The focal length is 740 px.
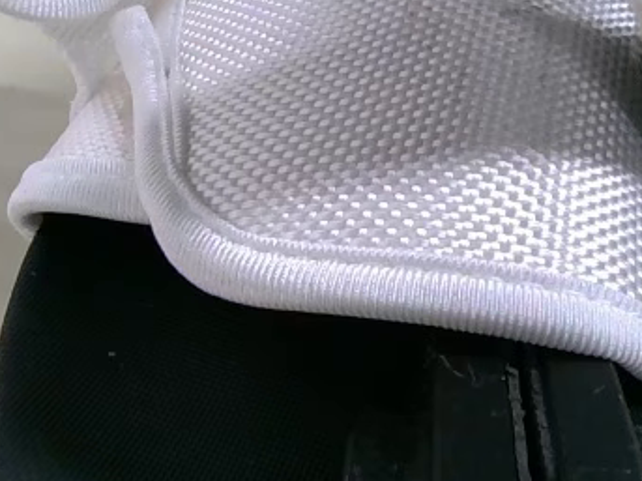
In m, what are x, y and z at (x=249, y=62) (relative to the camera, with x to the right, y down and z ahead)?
(-0.009, -0.022, 0.094)

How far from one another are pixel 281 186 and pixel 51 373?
48 mm

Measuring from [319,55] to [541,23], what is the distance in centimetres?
2.8

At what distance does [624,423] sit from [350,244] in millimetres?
30

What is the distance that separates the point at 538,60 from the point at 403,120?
0.019 meters

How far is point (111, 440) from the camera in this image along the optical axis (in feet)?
0.329

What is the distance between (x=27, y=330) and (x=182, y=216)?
41mm

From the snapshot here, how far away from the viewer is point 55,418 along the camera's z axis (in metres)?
0.103

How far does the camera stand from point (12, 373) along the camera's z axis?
0.107 metres

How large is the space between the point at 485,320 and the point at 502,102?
0.091 feet

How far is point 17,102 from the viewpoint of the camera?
205mm

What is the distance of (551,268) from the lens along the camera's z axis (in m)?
0.067

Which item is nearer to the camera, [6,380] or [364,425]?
[364,425]

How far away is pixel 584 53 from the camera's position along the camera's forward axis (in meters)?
0.086

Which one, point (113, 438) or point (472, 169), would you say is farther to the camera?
point (113, 438)

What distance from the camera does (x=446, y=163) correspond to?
77mm

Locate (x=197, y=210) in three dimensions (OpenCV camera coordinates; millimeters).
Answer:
(-13, -3, 82)

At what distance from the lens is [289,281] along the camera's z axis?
7.3 cm

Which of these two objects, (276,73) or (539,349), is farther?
(276,73)

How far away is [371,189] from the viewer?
0.076m

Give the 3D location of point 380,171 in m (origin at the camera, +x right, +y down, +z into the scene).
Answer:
(0.006, -0.007, 0.077)
